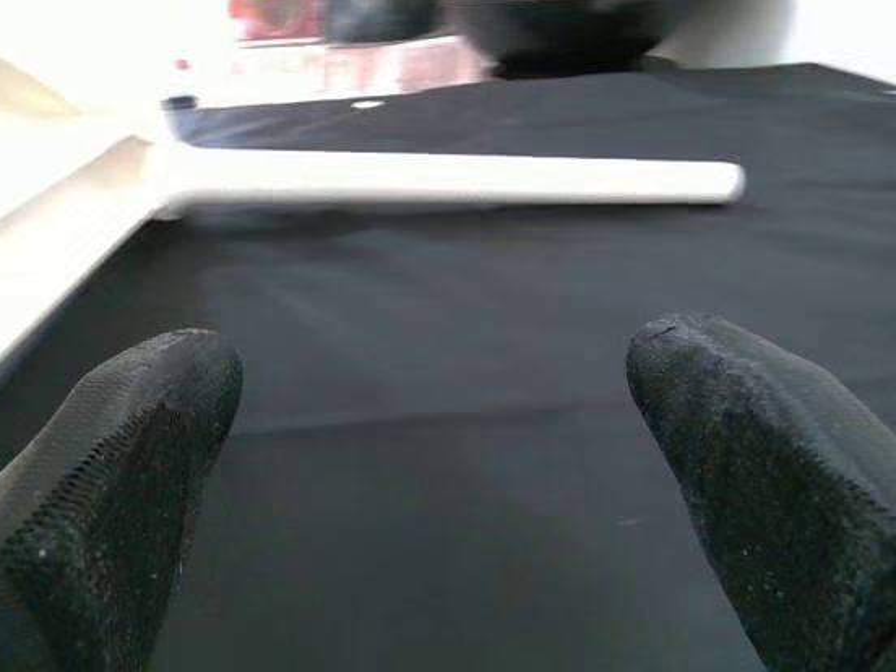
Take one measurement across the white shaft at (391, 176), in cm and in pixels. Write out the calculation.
Real span ~ 37.0 cm
Edge pixels: (163, 176), (744, 176)
Apparent span = 744 - 163 = 581 px
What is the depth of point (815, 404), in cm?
6.9
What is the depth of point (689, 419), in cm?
8.5
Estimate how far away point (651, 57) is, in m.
0.823
